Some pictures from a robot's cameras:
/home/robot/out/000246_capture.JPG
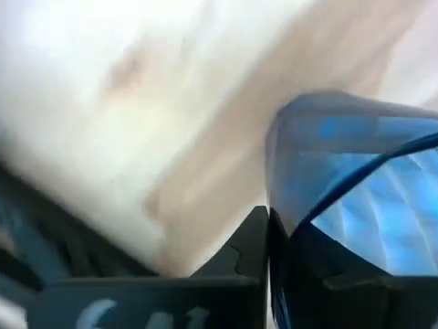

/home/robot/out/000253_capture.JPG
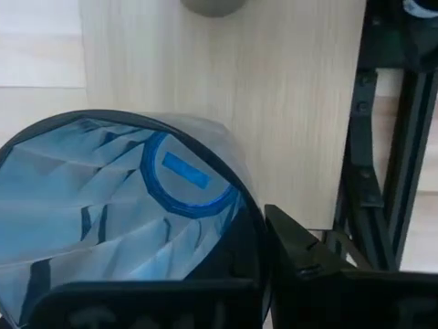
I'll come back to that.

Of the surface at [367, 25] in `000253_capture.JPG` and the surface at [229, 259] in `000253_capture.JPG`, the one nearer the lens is the surface at [229, 259] in `000253_capture.JPG`.
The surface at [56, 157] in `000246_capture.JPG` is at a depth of 18.8 centimetres.
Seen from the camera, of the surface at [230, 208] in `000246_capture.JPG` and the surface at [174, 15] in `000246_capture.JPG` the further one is the surface at [230, 208] in `000246_capture.JPG`.
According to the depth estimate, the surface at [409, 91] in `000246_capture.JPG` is 17.1 centimetres from the camera.
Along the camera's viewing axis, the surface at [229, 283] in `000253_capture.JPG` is 3.6 centimetres out.
